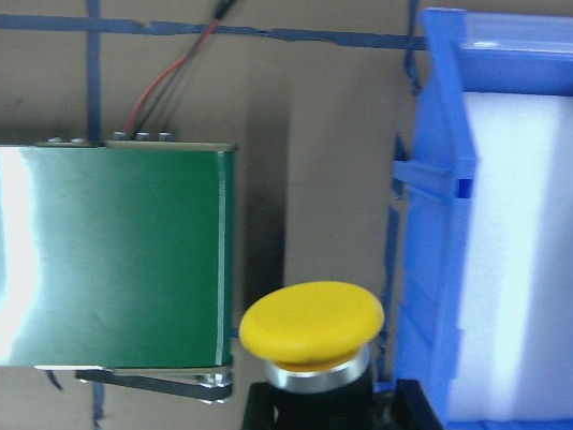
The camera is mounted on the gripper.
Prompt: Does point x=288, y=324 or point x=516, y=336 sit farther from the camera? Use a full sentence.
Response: In this photo, of point x=288, y=324 and point x=516, y=336, the more distant one is point x=516, y=336.

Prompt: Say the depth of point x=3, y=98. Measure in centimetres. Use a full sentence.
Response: Point x=3, y=98 appears at a camera distance of 38.5 cm.

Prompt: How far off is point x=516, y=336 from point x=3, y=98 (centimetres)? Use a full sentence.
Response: The direct distance between point x=3, y=98 and point x=516, y=336 works out to 44.2 cm.

